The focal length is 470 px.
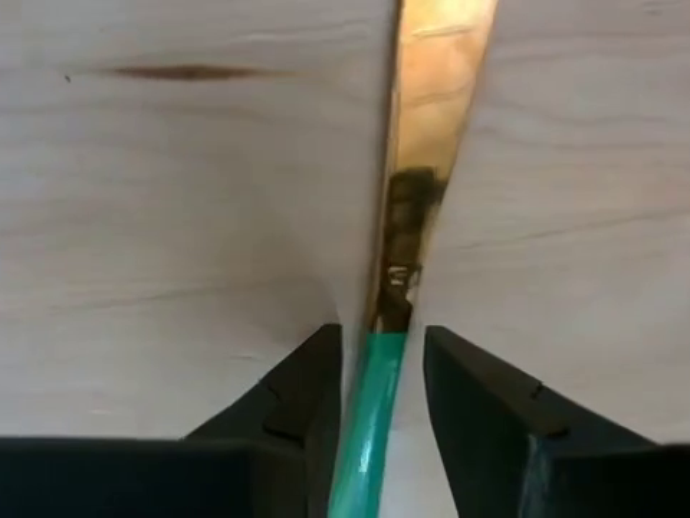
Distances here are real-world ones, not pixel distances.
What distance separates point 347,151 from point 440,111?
2.0 cm

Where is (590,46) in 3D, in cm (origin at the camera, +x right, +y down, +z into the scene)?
(5.1, -4.4, 9.8)

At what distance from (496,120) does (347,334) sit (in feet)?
0.188

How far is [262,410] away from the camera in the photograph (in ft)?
0.210

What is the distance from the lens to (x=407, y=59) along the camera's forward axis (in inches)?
3.54

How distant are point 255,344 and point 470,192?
0.194ft

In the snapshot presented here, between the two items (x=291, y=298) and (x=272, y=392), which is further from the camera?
(x=291, y=298)

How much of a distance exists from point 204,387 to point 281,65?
2.85 inches

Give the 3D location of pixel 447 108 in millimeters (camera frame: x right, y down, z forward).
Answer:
(20, -30, 94)

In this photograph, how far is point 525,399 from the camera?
6.8cm

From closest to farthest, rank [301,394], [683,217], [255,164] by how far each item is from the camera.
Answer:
[301,394], [255,164], [683,217]

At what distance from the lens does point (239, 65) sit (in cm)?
8.5

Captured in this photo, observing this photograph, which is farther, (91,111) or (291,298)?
(291,298)

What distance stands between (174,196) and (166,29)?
3.0cm

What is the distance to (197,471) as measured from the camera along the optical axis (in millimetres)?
34

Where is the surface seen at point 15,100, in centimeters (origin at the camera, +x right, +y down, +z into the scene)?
(-5.8, -2.8, 7.9)

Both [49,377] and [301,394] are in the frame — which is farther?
[49,377]

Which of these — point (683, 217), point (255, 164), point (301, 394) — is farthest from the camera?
point (683, 217)

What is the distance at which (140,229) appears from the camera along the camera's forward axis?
9.1cm

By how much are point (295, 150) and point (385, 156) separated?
1.8 cm

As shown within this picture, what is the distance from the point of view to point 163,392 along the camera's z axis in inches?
4.14

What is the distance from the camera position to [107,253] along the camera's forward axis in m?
0.092

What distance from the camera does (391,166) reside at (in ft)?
0.310
